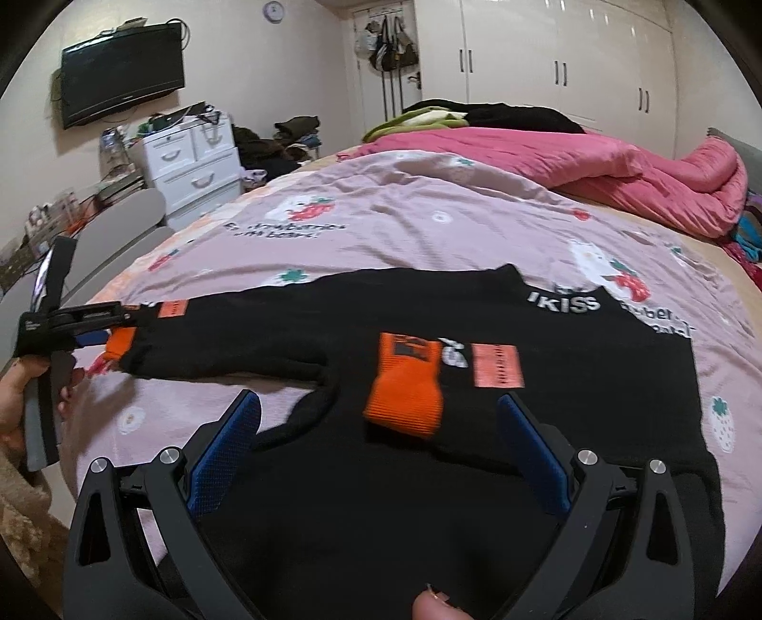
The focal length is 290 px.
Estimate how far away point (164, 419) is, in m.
0.199
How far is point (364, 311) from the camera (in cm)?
28.7
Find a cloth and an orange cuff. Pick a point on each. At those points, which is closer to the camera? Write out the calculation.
Cloth: at (565, 160), depth ≈ 57.8 cm
Orange cuff: at (406, 395), depth ≈ 19.6 cm
Comparison: 19.6 < 57.8
Answer: orange cuff
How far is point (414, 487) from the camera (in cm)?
16.4
